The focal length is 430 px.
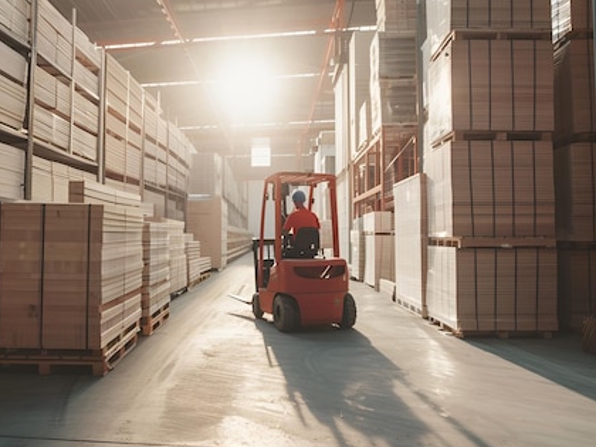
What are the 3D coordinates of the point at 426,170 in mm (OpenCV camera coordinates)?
(2001, -837, 7017)

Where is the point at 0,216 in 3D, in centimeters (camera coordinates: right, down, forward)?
(-278, -7, 372)

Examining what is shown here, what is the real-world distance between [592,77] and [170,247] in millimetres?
7317

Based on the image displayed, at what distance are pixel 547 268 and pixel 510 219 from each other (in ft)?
2.54

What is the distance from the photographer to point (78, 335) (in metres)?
3.77

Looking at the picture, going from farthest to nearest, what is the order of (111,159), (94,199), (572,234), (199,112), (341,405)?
(199,112)
(111,159)
(572,234)
(94,199)
(341,405)

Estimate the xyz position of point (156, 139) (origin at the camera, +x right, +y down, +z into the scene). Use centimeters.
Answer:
(-429, -253, 1249)

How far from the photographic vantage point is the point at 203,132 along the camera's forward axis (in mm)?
28999

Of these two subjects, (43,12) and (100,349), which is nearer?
(100,349)

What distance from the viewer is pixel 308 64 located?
17.8m

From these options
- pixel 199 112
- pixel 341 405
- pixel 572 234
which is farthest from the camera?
pixel 199 112

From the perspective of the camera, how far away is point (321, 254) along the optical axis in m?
7.06

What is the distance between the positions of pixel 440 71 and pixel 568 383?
14.0 ft

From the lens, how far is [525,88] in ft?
19.5

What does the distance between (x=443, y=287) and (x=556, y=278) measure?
4.59 feet

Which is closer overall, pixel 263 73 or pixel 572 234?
pixel 572 234

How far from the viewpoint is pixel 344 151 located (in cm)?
1479

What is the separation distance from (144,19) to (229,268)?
961 cm

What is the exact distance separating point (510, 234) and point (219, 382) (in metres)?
4.22

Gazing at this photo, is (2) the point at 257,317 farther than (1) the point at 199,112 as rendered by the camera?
No

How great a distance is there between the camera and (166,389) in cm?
357

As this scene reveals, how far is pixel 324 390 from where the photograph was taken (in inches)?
144

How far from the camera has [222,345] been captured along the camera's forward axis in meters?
5.13
